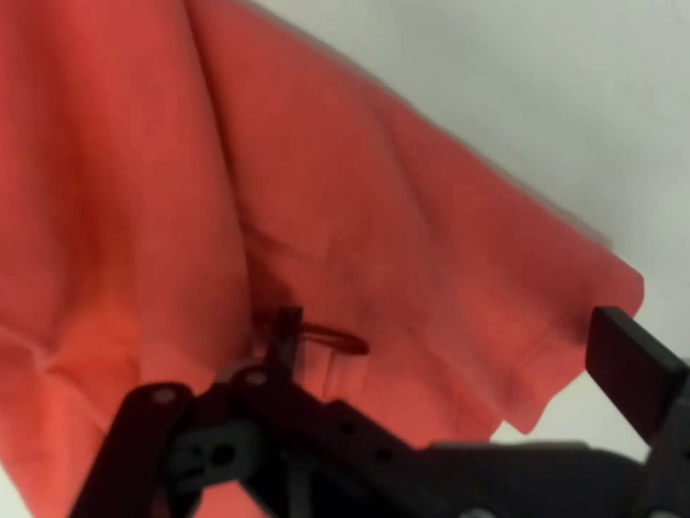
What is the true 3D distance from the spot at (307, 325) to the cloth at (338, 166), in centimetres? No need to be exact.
approximately 5 cm
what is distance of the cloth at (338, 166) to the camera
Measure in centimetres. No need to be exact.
approximately 15 cm
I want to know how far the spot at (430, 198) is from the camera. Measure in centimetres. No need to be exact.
approximately 16 cm
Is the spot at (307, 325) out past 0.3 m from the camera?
no
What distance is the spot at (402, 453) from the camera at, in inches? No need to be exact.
approximately 3 in
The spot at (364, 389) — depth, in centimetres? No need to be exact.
approximately 17 cm
